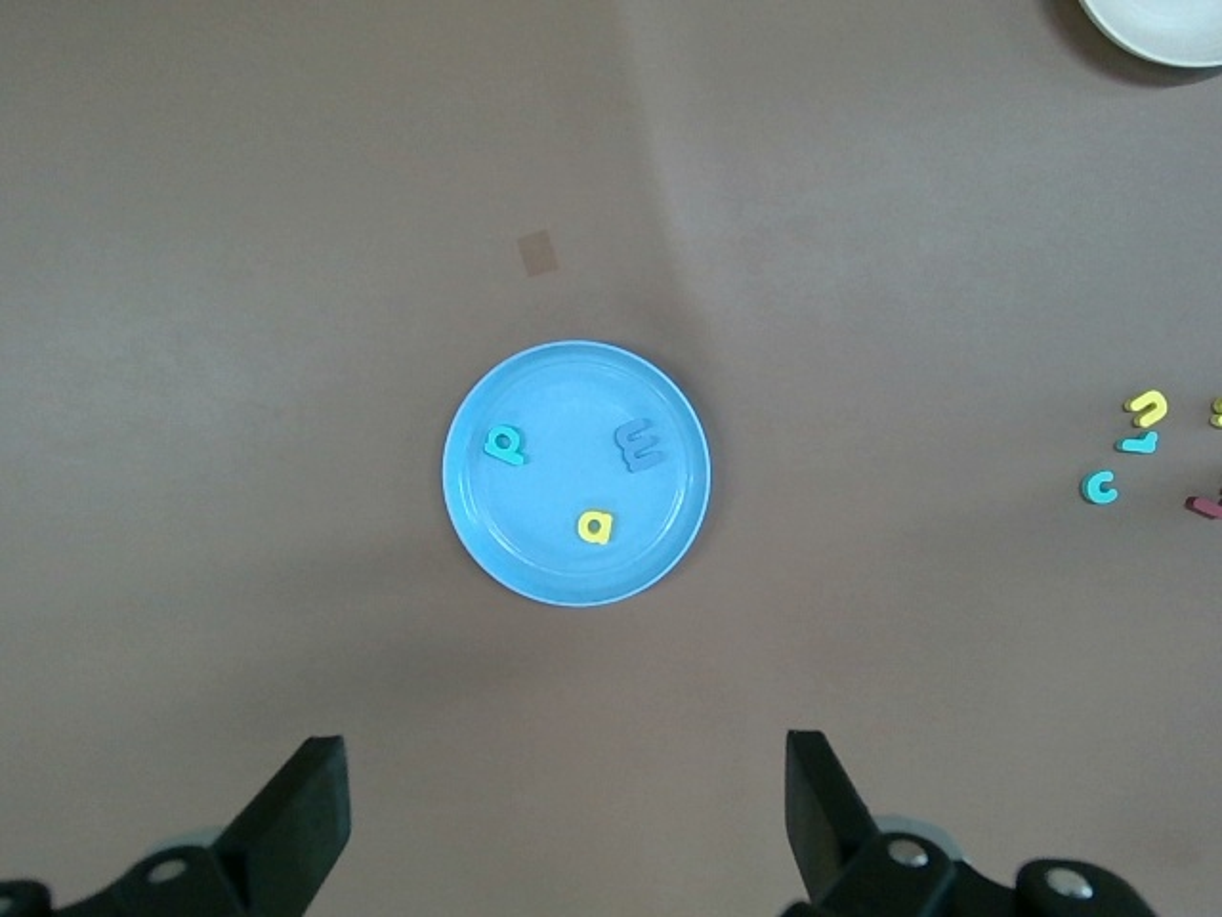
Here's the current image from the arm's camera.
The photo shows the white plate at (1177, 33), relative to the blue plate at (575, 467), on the right.
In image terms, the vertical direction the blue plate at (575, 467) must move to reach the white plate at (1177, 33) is up.
